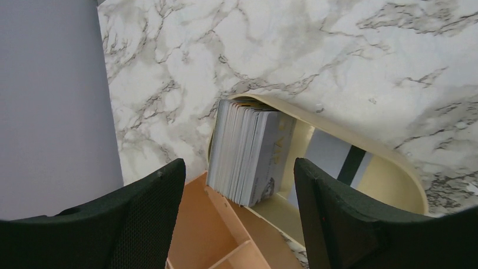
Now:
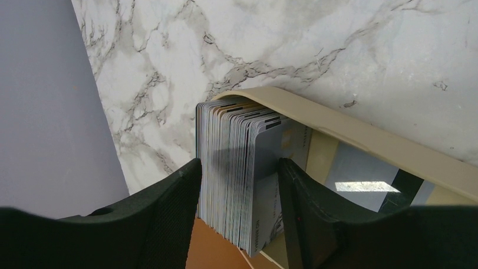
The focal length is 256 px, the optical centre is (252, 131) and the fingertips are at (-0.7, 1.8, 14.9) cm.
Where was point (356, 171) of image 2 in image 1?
[324, 151]
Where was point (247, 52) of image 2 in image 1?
[252, 71]
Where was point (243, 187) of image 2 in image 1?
[249, 159]
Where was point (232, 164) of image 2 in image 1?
[241, 140]
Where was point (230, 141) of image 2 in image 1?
[243, 125]
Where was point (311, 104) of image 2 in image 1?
[295, 107]
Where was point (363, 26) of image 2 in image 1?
[330, 62]
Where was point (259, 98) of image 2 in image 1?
[264, 99]
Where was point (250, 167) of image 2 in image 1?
[256, 144]
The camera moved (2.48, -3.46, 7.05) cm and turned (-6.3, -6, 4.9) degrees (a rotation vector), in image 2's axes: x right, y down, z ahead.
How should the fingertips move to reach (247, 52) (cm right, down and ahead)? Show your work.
In image 1: (252, 71)
Lens distortion: small
Without the rotation = (252, 71) rotated by (6.3, 6, -4.9) degrees = (273, 39)
Parallax in x = 273 − 247 = 26 px
Pixels from centre = 273 − 252 = 21 px
Depth = (focal length × move right − pixels from centre × move ahead) ÷ parallax = (256 × 2.48 − 21 × 7.05) ÷ 26 = (634.88 − 148.05) ÷ 26 = 486.83 ÷ 26 = 18.7 cm
Right of the camera = (x − centre x) × depth ÷ focal length = (247 − 252) × 18.7 ÷ 256 = -0.4 cm
Down from the camera = (y − centre y) × depth ÷ focal length = (52 − 131) × 18.7 ÷ 256 = -5.8 cm
Offset = (right, down, depth) − fingertips = (-0.4, -5.8, 18.7) − (-0.7, 1.8, 14.9) = (0.3, -7.6, 3.8) cm
Between the fingers? no
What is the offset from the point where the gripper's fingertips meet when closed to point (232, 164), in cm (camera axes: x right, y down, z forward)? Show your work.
In image 1: (241, 140)
Lens distortion: small
Without the rotation = (241, 140) rotated by (6.3, 6, -4.9) degrees = (267, 112)
Parallax in y = 112 − 164 = -52 px
Pixels from centre = 112 − 131 = -19 px
Depth = (focal length × move down − pixels from centre × move ahead) ÷ parallax = (256 × (-3.46) − (-19) × 7.05) ÷ (-52) = (-885.76 − (-133.95)) ÷ (-52) = -751.81 ÷ (-52) = 14.5 cm
Right of the camera = (x − centre x) × depth ÷ focal length = (232 − 252) × 14.5 ÷ 256 = -1.1 cm
Down from the camera = (y − centre y) × depth ÷ focal length = (164 − 131) × 14.5 ÷ 256 = 1.9 cm
Offset = (right, down, depth) − fingertips = (-1.1, 1.9, 14.5) − (-0.7, 1.8, 14.9) = (-0.4, 0.1, -0.4) cm
Between the fingers? yes
